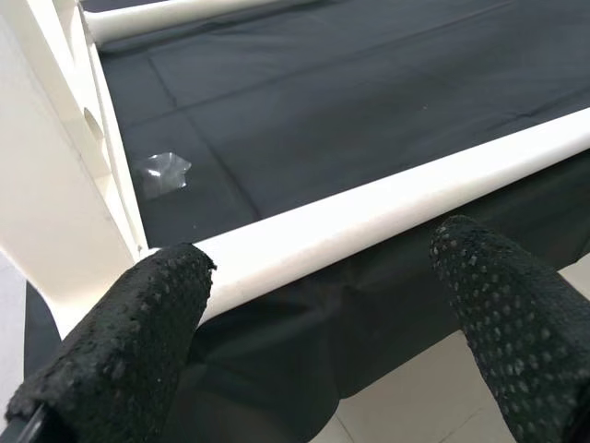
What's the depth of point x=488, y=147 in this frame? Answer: Approx. 23.9 cm
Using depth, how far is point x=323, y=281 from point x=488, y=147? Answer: Approx. 13.8 cm
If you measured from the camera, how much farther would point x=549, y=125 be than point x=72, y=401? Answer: Approx. 20.3 cm
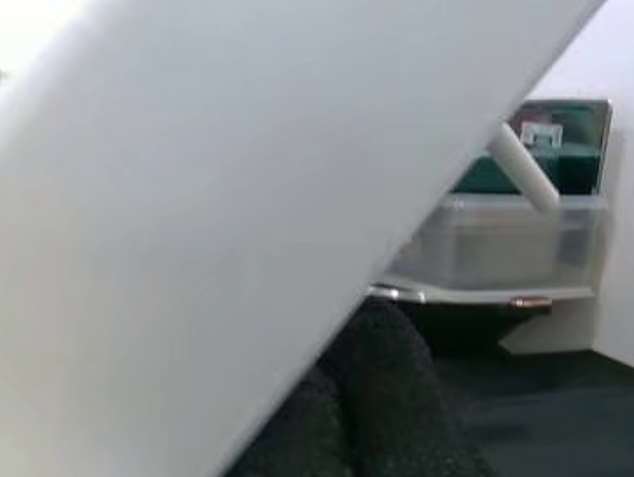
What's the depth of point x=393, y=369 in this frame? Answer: Approx. 7.2 cm
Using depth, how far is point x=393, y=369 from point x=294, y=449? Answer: Approx. 1.5 cm
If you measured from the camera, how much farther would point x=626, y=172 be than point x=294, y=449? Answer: Approx. 96.2 cm
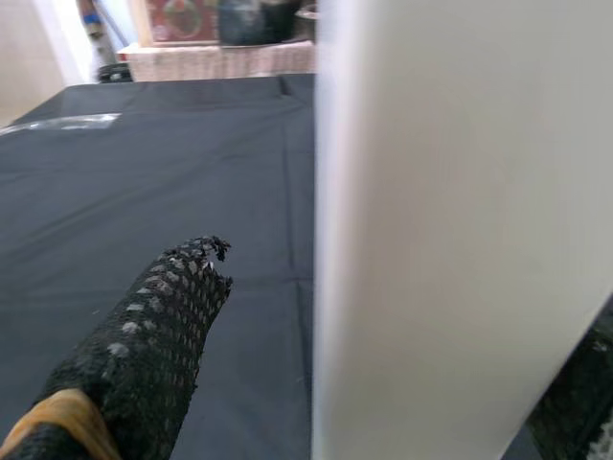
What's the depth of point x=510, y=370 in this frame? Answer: Approx. 6.7 cm
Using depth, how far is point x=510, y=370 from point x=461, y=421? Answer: Approx. 1.6 cm
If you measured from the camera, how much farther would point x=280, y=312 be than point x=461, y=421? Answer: Approx. 15.1 cm
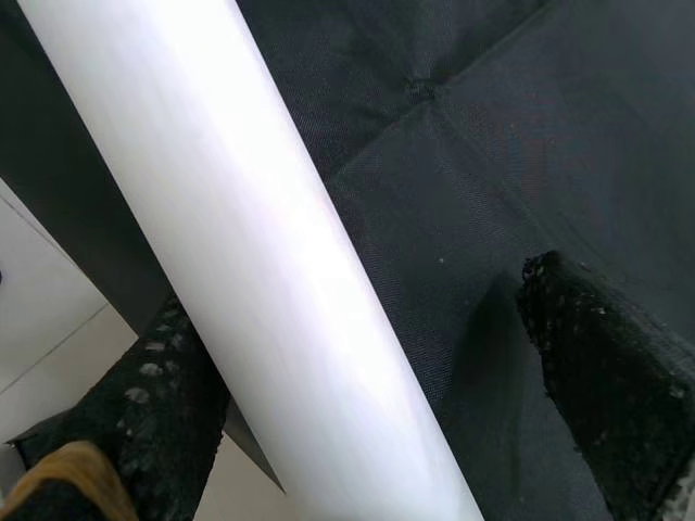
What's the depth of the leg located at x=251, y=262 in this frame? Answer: Approx. 6.3 cm
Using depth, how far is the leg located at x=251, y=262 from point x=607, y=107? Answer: Approx. 11.2 cm
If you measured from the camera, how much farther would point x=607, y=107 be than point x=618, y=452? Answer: Approx. 5.7 cm
